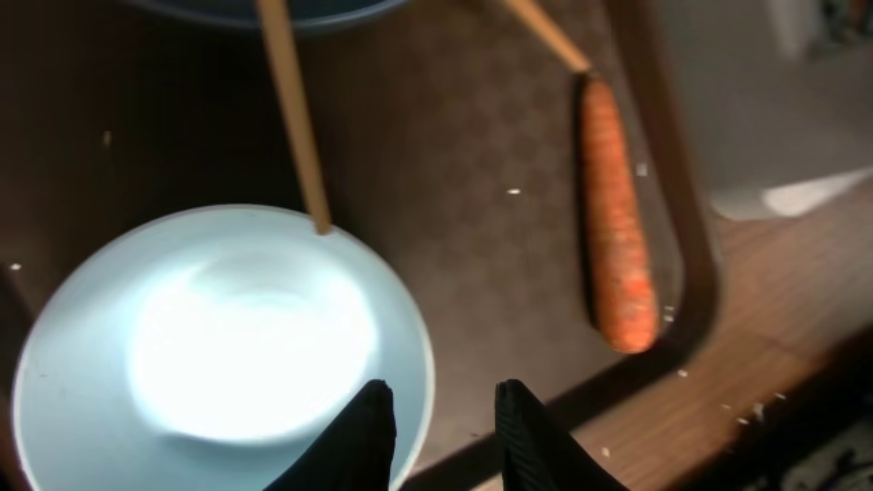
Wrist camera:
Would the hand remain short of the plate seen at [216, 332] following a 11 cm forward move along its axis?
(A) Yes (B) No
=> B
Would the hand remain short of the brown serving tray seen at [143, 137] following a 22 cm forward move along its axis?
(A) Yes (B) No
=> B
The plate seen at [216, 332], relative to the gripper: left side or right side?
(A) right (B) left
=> B
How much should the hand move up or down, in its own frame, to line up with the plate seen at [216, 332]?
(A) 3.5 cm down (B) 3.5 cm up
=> A
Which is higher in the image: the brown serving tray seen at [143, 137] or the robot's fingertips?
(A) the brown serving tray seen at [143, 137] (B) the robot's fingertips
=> A
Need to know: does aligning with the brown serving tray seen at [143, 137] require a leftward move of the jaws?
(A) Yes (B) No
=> A
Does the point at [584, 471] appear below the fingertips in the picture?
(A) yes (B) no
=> A
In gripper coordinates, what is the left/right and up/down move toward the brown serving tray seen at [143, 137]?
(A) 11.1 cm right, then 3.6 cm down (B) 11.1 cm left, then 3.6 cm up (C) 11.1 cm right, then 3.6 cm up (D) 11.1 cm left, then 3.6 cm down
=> B
